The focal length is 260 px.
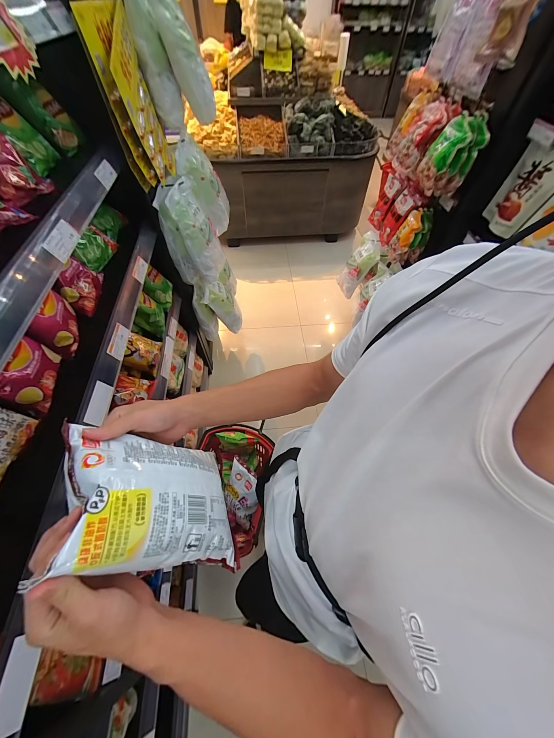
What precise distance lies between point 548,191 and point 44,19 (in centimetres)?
125.6

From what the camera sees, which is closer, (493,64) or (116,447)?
(116,447)

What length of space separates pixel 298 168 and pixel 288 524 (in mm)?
2245

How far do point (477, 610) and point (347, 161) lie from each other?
2.442 meters

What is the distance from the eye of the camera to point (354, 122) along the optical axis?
75.50 inches

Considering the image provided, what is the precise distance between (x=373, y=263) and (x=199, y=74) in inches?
41.25

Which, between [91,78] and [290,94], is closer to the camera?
[91,78]

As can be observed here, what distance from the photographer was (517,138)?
780 millimetres

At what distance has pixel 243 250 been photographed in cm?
240.5

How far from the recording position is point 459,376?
7.18 inches

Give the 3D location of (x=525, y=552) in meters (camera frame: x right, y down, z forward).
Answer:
(0.122, 0.090, 0.129)

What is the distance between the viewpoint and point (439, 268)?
24.0 cm

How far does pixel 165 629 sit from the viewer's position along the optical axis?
0.266 m

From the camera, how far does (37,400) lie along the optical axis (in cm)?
50.7

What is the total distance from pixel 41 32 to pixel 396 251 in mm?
1155

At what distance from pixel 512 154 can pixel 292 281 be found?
1445mm

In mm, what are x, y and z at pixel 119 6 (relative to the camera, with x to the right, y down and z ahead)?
(-388, -897, 641)

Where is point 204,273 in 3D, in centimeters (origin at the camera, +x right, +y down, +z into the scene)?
(-29.7, -39.0, 106.1)

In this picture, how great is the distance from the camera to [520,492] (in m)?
0.126

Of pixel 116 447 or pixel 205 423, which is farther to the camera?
pixel 205 423

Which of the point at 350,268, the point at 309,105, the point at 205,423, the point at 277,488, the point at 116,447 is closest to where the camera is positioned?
the point at 116,447

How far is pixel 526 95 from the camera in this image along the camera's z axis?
2.291ft

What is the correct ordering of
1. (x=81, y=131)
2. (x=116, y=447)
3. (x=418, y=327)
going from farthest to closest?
(x=81, y=131) → (x=116, y=447) → (x=418, y=327)
